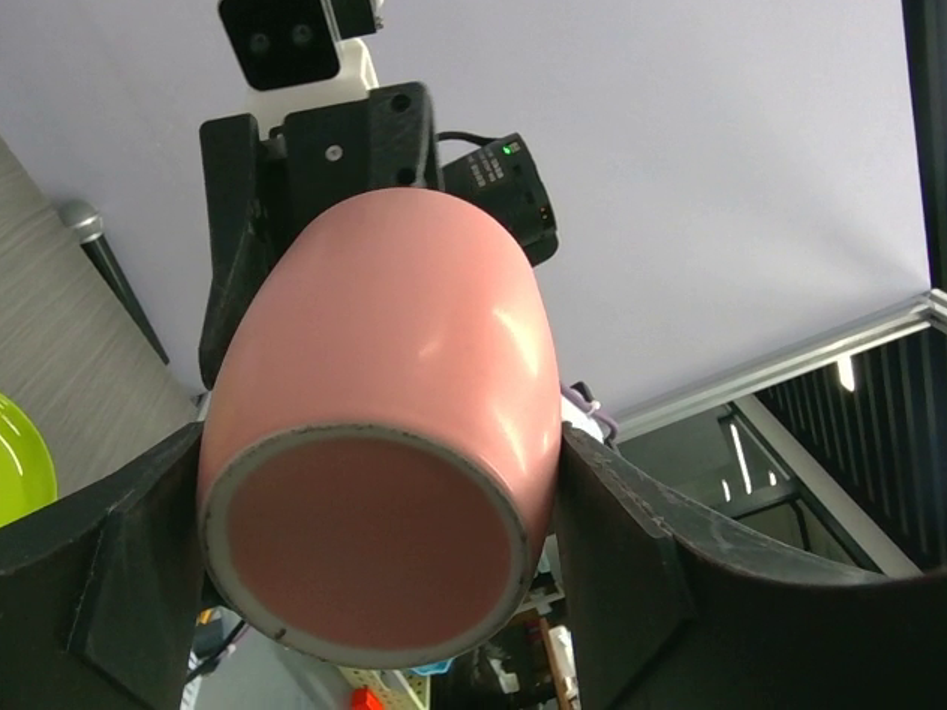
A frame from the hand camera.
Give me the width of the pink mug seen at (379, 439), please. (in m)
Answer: 0.064 m
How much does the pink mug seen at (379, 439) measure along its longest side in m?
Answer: 0.107 m
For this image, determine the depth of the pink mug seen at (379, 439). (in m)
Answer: 0.100 m
